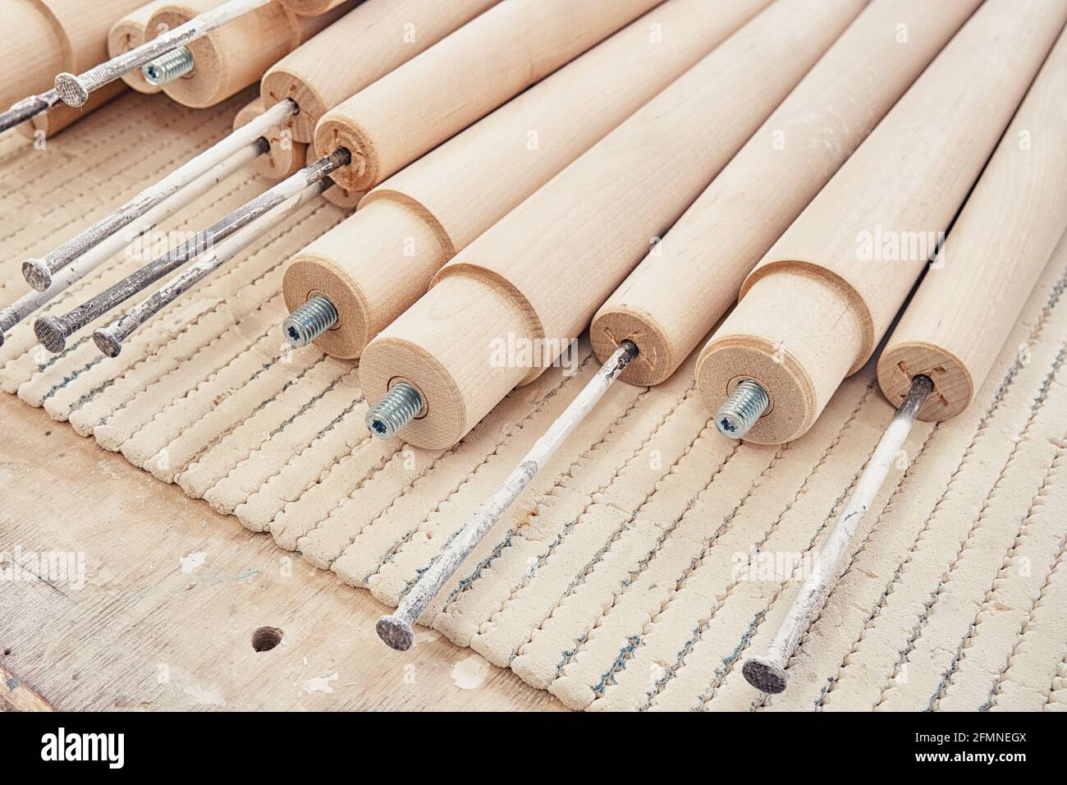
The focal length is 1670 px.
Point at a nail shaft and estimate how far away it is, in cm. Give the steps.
Location: (835, 547)
Endpoints: (758, 688), (925, 376)
Apparent span = √((925 - 758)² + (688 - 376)²) = 354 px
True span ≈ 9.8 cm
Distance from the camera = focal length × true span / apparent span = 1670 × 9.8 / 354 = 46.2 cm
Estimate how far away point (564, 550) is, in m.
0.487
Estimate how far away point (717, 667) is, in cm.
46.0
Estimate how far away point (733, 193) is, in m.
0.552
